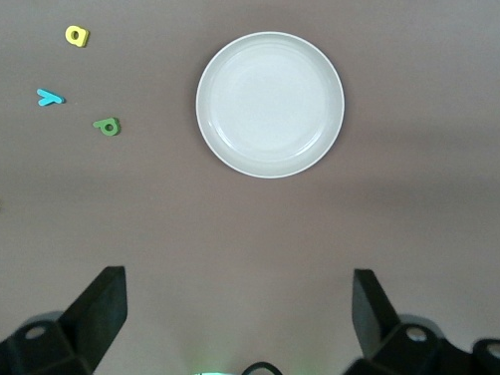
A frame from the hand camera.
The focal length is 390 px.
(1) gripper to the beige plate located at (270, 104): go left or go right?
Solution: Right
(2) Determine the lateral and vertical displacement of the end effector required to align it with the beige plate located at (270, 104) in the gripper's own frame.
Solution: 17 mm right and 62 mm up
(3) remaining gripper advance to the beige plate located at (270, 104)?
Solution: Approx. 382 mm
